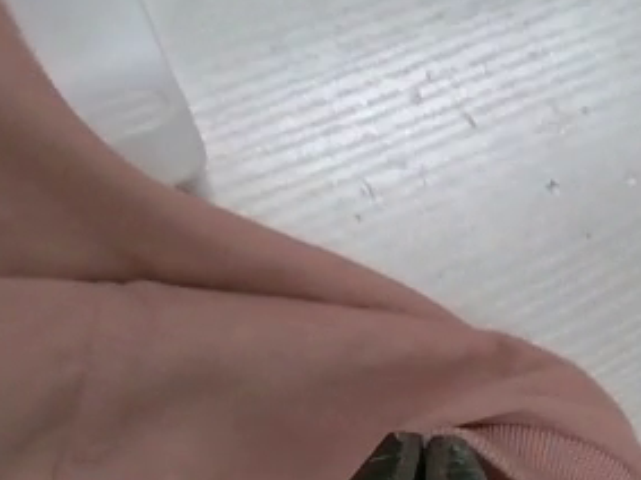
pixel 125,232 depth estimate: 17cm.
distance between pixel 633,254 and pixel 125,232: 12cm.
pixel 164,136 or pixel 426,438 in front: Pixel 426,438.
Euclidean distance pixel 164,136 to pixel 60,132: 3cm.
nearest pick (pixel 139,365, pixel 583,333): Pixel 139,365.
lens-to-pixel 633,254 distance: 21cm.
